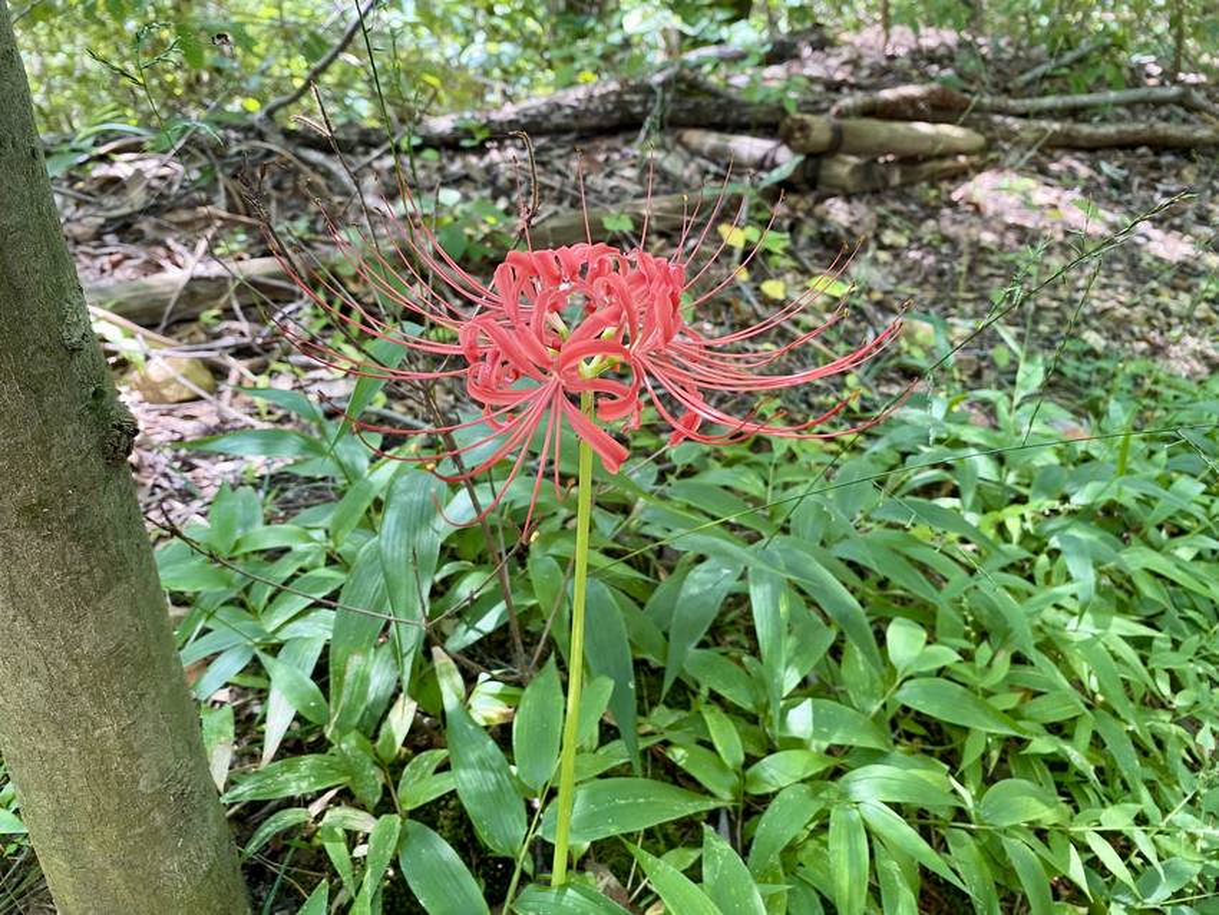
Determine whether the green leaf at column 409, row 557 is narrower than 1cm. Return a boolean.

false

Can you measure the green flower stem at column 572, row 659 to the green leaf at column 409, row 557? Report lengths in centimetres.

I get 14.5cm.

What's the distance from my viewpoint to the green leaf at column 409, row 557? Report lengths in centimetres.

Depth: 56.5cm.

